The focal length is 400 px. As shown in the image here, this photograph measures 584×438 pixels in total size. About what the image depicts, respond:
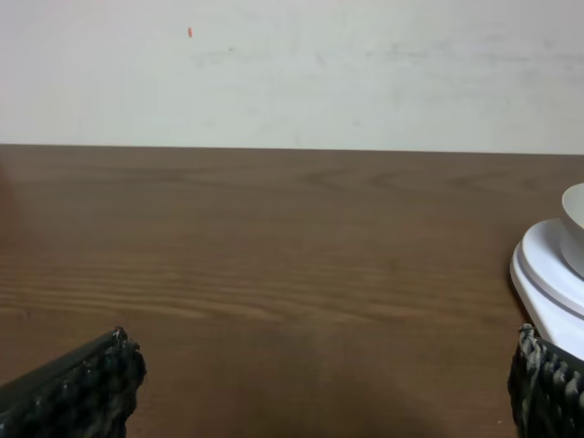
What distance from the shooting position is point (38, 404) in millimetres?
70

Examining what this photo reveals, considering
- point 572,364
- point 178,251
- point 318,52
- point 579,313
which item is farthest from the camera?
point 318,52

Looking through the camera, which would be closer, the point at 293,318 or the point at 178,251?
the point at 293,318

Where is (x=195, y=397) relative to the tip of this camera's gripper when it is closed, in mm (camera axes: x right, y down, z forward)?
(-72, 85, 175)

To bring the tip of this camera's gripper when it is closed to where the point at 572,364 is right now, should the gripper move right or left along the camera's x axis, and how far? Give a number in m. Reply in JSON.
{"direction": "right", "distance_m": 0.048}

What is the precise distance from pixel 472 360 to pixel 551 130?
0.449 meters

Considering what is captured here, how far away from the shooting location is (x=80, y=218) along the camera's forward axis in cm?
46.7

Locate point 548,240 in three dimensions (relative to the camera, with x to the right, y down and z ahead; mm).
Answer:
(225, 19, 325)

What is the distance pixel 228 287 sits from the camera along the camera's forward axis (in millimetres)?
358

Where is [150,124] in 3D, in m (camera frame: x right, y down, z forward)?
(-0.214, -0.144, 0.625)

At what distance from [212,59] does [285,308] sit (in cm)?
39.0

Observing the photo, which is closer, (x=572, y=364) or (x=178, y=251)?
(x=572, y=364)

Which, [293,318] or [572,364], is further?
[293,318]

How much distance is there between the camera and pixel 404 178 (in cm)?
52.4

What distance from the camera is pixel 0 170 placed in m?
0.581

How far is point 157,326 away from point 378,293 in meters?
0.184

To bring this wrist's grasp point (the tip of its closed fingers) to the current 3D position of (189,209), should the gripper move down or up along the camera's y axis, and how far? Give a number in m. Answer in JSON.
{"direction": "up", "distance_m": 0.044}

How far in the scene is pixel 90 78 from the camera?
1.959ft

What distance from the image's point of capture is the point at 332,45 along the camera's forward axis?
0.533 meters

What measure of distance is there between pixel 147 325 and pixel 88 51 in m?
0.440

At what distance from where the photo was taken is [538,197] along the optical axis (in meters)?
0.467

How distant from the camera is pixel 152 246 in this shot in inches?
16.34

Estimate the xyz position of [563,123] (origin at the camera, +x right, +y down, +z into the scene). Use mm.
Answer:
(406, -143, 550)

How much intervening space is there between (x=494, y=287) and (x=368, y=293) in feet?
0.379

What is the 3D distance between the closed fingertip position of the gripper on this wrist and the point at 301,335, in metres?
0.221

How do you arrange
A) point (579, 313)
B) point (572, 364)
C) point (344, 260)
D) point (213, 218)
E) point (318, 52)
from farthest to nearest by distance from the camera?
point (318, 52) > point (213, 218) > point (344, 260) > point (579, 313) > point (572, 364)

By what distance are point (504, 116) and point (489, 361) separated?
416mm
